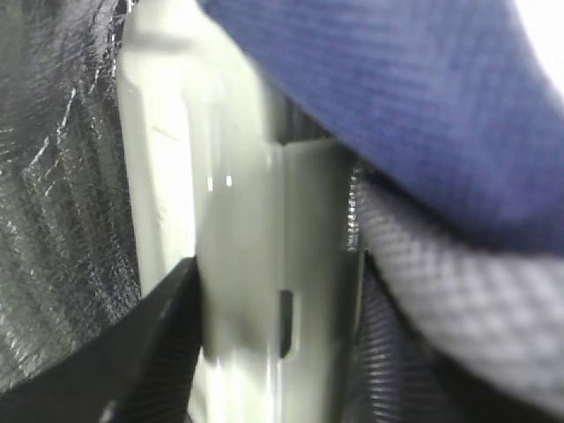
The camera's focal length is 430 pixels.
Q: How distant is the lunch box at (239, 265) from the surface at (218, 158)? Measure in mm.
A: 25mm
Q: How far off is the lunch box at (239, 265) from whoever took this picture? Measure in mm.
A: 98mm
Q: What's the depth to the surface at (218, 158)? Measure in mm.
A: 93mm
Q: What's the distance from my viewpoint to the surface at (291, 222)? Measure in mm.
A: 92mm
